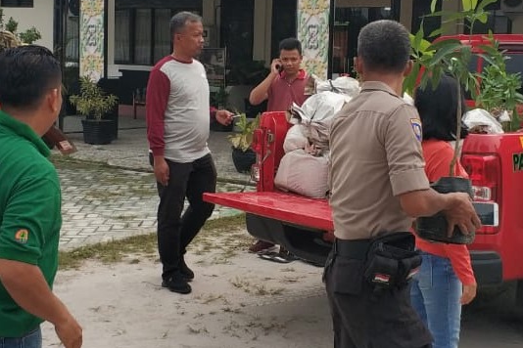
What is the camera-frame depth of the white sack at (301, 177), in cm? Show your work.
Edges: (275, 176), (328, 176)
Real size across the line of sight ≈ 31.4 cm
Apparent size = 328 - 275 = 53 px
Focal length ≈ 950 px
Depth = focal length * real size / apparent size = 950 * 31.4 / 53 = 562.8 cm
